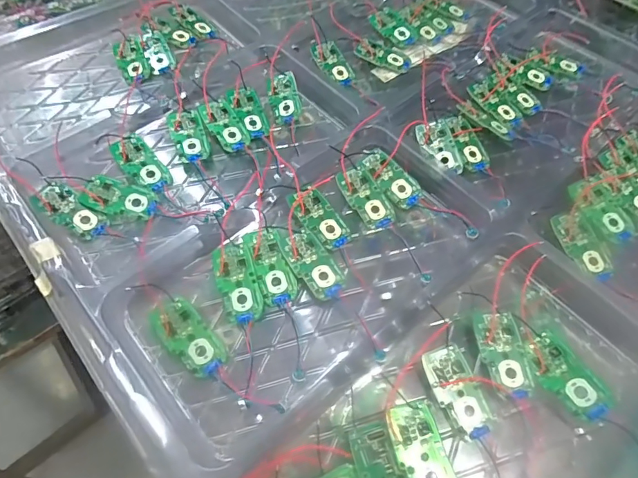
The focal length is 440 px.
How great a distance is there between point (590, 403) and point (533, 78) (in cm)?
20.7

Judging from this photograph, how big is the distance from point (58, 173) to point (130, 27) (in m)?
0.132

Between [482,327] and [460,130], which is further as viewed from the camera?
[460,130]

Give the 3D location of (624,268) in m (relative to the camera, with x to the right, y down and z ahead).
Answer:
(0.153, 0.015, 0.221)

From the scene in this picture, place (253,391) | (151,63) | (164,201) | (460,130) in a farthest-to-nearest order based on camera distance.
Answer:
(151,63) → (460,130) → (164,201) → (253,391)

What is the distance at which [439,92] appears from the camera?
271 mm

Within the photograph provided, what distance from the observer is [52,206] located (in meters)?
0.225

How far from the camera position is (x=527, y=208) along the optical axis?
0.235 meters

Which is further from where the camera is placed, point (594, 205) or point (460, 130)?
point (460, 130)

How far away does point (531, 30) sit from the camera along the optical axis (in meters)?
0.336

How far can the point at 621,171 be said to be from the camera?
0.244m

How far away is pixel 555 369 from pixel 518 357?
0.015 meters

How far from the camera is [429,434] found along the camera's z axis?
0.575ft

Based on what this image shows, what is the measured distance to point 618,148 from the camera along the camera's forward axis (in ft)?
0.826

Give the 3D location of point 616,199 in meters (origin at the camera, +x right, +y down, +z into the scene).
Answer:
(0.159, -0.021, 0.236)

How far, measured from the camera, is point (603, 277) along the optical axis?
219 mm

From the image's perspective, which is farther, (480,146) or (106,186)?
(480,146)

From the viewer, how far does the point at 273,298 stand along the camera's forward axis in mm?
210

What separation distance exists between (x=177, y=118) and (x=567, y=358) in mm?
235

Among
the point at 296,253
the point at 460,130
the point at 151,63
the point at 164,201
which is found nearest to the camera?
the point at 296,253

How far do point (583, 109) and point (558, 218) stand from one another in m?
0.099

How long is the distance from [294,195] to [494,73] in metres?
0.160

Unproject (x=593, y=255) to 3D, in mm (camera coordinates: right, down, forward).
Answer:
(137, 8, 221)
